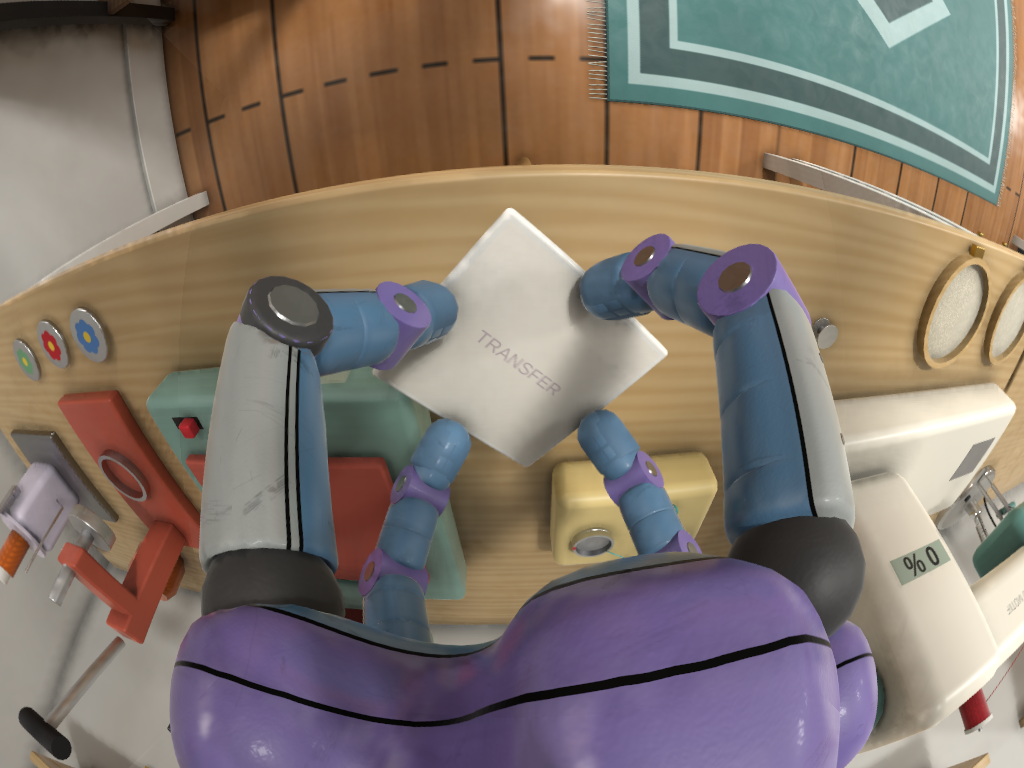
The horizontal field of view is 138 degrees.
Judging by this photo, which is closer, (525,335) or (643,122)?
(525,335)

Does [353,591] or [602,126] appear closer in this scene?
[353,591]

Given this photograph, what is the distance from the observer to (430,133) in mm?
815

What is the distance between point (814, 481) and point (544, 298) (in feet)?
0.402

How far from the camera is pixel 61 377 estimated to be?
0.266 m

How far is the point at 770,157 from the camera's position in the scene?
795mm

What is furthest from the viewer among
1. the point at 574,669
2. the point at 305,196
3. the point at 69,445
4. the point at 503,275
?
the point at 69,445

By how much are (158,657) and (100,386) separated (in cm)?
51.2

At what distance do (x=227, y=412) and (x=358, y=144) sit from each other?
3.219ft

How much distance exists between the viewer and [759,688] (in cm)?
2.1

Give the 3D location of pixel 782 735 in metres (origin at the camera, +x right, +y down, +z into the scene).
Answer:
(0.019, 0.025, 0.018)

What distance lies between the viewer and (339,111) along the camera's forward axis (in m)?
0.765

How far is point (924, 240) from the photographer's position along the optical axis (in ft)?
0.683

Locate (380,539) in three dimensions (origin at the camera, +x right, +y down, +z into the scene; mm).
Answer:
(-54, 64, 160)

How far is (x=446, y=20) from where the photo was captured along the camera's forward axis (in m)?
0.659

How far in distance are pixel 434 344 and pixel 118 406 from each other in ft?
1.162

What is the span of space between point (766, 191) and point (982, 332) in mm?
373

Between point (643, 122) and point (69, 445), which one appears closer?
point (69, 445)

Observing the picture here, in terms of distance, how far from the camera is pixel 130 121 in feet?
1.860

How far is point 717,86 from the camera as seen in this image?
0.728 m

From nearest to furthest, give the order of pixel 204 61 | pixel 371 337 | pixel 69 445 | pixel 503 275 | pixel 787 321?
pixel 787 321 < pixel 371 337 < pixel 503 275 < pixel 69 445 < pixel 204 61

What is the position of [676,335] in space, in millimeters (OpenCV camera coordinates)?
(108, -32, 263)

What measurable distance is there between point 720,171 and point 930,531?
0.928 m
